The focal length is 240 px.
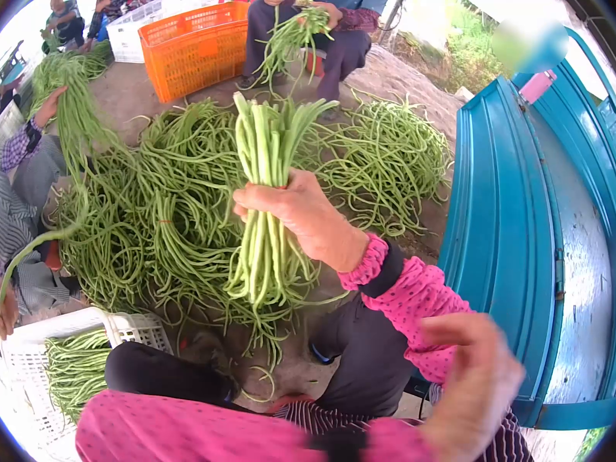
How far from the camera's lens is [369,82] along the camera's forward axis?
3.724ft

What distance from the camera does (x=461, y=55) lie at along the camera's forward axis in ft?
10.18

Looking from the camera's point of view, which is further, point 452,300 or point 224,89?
point 224,89

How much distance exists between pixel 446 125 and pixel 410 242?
876 millimetres

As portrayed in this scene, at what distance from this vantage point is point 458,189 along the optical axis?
57.0cm

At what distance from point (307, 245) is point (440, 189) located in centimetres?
96.6

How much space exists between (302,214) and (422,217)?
0.85m

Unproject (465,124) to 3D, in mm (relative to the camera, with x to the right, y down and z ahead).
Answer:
(600, -399, 687)

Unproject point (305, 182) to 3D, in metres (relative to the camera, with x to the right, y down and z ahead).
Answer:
(-0.002, -0.050, 0.239)

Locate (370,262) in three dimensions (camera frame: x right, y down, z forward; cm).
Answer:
(6.0, 3.0, 22.0)

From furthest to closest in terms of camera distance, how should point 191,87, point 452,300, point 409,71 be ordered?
point 409,71
point 191,87
point 452,300

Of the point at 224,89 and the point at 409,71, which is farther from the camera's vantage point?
the point at 409,71

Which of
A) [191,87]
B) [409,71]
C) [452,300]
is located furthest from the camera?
[409,71]

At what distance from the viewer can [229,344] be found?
0.61m

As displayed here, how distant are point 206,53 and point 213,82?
16.4 cm

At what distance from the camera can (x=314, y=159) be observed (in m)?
0.89

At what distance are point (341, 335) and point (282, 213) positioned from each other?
1.055 ft

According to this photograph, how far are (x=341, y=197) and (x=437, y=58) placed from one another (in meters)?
3.45

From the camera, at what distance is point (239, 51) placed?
83.1 centimetres

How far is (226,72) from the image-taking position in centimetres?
87.8

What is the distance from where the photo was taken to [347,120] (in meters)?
0.98

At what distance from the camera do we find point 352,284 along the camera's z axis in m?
0.23

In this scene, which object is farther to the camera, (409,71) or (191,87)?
(409,71)
